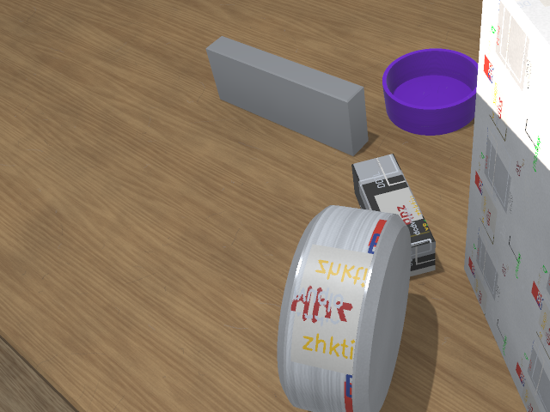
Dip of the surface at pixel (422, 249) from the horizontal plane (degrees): 89
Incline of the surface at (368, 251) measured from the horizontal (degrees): 2
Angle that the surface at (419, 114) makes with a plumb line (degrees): 3
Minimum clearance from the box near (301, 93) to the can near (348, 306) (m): 0.09
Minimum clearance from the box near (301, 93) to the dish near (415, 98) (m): 0.02
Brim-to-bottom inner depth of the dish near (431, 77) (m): 0.02
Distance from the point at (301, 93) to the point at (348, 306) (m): 0.19
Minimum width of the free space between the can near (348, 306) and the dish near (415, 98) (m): 0.11
